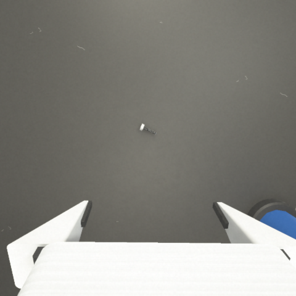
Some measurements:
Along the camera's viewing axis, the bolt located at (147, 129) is 376 mm out.
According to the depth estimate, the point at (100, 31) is 359 mm from the camera.
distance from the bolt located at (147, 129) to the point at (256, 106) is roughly 191 mm
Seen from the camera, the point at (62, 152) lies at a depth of 382 mm.
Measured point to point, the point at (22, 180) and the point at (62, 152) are 91 mm apart.
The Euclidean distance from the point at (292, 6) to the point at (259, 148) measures 235 mm.
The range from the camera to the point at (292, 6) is 369 mm.
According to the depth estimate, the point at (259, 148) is 398 mm from the camera.
